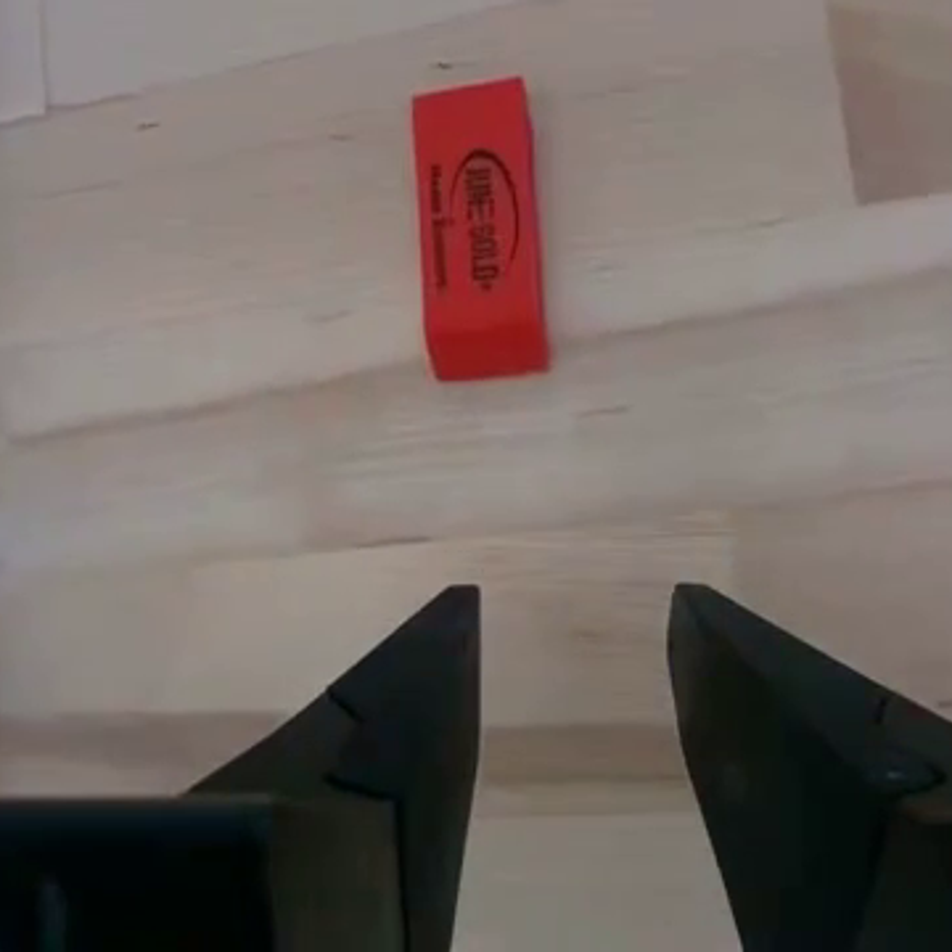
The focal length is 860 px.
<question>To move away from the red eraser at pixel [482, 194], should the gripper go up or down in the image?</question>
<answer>down</answer>
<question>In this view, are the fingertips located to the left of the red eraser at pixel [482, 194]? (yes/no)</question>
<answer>no</answer>
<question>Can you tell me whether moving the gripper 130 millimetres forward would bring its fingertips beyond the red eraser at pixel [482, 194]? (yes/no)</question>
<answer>yes</answer>
